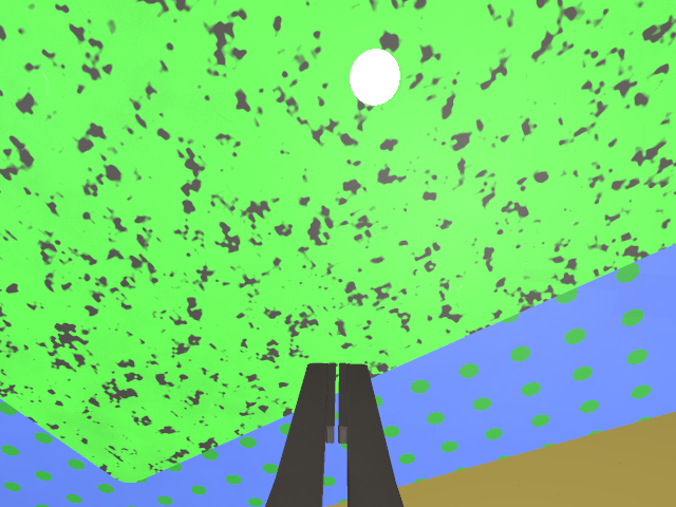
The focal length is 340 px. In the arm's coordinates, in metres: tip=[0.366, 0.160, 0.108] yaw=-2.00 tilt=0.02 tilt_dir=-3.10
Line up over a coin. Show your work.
Coin: pixel (374, 76)
Where the gripper would land: (337, 250)
Error right in the image ≈ 0.016 m
Error up in the image ≈ 0.090 m
Image right, in the arm's axes = (cos(yaw), sin(yaw)) = (cos(-2.00), sin(-2.00)) = (-0.416, -0.909)
Image up, in the arm's axes = (-sin(yaw), cos(yaw)) = (0.909, -0.416)
Move = error right * image right + error up * image up = 0.016 * (-0.416, -0.909) + 0.090 * (0.909, -0.416) = (0.075, -0.052) m
Target = tip + move = (0.366, 0.160) + (0.075, -0.052) = (0.441, 0.108) m
Distance to move = sqrt(0.075^2 + (-0.052)^2) = 0.091 m
Lined up before the move (within 0.02 m)? 0.091 >= 0.02, so no
